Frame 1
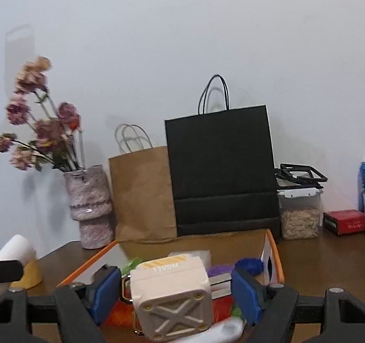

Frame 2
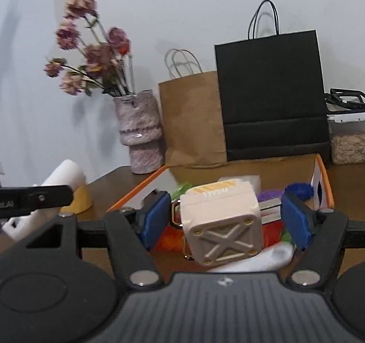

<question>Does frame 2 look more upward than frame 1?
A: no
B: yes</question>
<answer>A: no</answer>
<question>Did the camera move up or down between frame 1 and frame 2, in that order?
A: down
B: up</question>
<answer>A: down</answer>
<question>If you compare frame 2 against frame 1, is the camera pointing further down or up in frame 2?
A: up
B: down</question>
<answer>B: down</answer>
